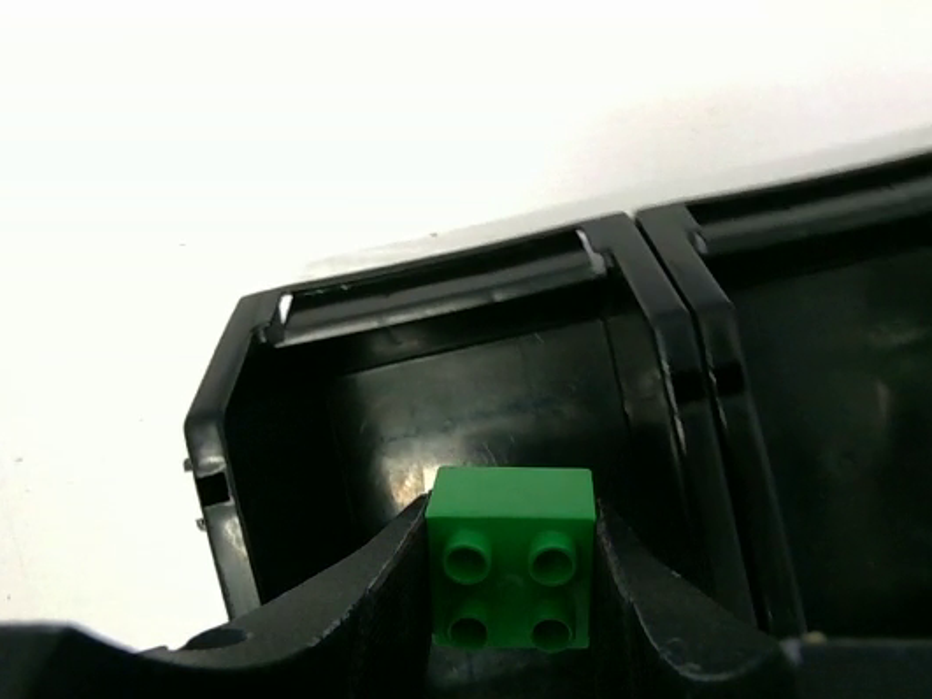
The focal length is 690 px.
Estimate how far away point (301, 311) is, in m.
0.20
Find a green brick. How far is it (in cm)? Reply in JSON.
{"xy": [511, 531], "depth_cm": 12.6}
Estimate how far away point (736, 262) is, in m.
0.20
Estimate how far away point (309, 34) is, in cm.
23.0
